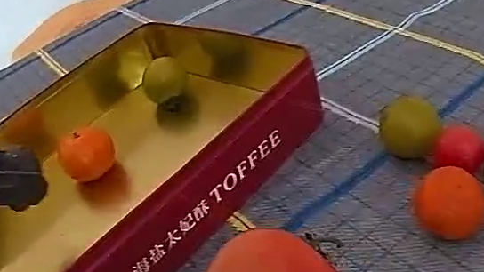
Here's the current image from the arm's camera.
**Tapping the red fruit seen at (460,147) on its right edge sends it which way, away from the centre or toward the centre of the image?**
Toward the centre.

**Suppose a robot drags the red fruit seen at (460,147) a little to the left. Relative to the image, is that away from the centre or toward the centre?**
Toward the centre.

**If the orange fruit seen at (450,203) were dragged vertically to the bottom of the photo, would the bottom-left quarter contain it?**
No.

